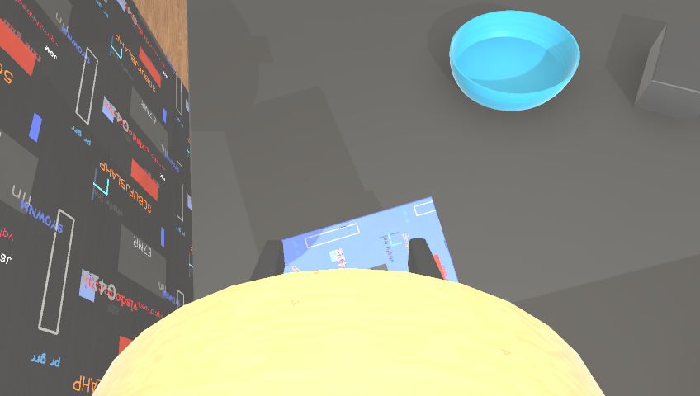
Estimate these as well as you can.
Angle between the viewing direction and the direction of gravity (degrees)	31
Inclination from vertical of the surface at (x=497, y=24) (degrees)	13
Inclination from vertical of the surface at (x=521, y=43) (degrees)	89
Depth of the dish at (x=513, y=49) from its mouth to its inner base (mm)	23
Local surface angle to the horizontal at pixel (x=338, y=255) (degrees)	25
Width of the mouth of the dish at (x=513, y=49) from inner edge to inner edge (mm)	103
